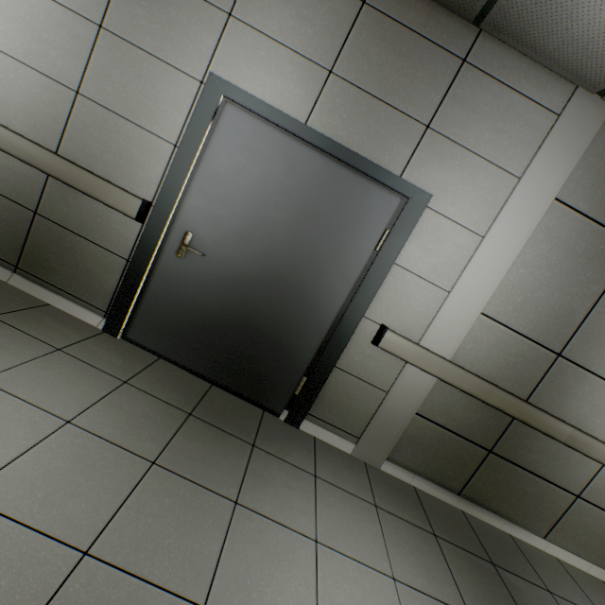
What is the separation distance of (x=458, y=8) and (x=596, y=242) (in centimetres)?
197

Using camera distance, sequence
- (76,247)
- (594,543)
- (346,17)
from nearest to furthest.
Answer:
(346,17), (76,247), (594,543)

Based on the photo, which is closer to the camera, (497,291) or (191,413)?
(191,413)

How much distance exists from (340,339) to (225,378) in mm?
1039

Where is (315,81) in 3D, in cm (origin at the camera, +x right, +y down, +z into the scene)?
(9, -161, 221)

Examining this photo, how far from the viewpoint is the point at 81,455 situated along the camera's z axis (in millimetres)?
1490

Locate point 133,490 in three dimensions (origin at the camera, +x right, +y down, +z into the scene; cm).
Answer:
(-81, 90, 146)

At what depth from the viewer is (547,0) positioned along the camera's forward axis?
1.74m

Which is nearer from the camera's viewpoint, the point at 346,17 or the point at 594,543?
the point at 346,17

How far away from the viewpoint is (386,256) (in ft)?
7.77

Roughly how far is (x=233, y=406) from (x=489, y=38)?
3.31m

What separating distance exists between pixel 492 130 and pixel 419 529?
9.74 ft

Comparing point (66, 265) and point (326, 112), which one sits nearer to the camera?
point (326, 112)

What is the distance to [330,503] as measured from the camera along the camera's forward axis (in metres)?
2.01

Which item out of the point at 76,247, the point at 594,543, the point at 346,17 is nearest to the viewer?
the point at 346,17

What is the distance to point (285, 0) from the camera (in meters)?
2.13

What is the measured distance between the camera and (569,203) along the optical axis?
2.29 metres

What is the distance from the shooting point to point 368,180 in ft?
7.51

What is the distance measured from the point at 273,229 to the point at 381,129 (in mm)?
1088

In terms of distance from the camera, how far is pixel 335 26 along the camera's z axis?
2146mm

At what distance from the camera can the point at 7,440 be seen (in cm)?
138

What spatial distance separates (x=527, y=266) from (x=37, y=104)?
3.97 metres

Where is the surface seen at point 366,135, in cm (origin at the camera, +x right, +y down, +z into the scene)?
(48, -124, 226)
